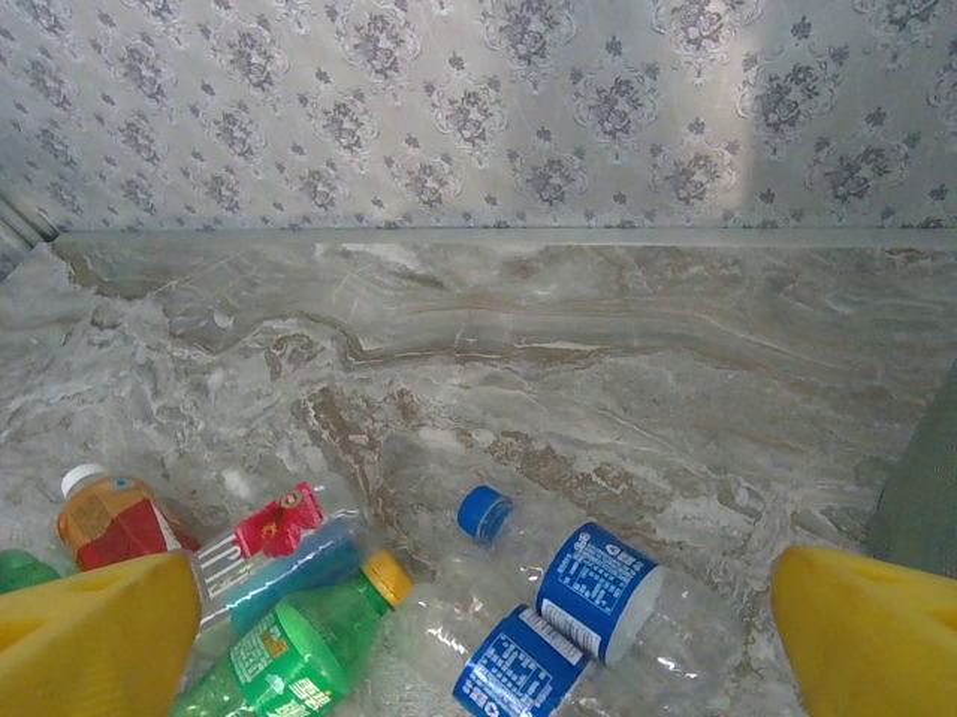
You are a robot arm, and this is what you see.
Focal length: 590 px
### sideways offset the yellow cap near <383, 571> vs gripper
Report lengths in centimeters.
Should be 5.3 cm left.

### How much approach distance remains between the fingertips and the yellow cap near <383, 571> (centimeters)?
It's 16.9 cm.

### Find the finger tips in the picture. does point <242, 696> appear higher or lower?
In the picture, point <242, 696> appears lower than the finger tips.

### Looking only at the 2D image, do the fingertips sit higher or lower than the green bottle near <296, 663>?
The fingertips are higher in the 2D image.

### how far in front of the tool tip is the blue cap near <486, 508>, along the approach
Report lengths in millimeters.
196 mm from the fingertips.

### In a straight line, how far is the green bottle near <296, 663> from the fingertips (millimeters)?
That's about 242 mm.

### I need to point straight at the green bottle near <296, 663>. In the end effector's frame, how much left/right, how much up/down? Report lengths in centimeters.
Move the gripper 9.1 cm left and 18.6 cm down.

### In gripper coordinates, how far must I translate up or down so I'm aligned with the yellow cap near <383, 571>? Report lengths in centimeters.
The up/down move of the end effector in its own frame that lines it up with the yellow cap near <383, 571> is 16.8 cm down.

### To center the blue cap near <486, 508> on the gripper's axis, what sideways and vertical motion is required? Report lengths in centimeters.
The alignment correction needed for the blue cap near <486, 508> in the tool frame is 0.3 cm right and 14.8 cm down.

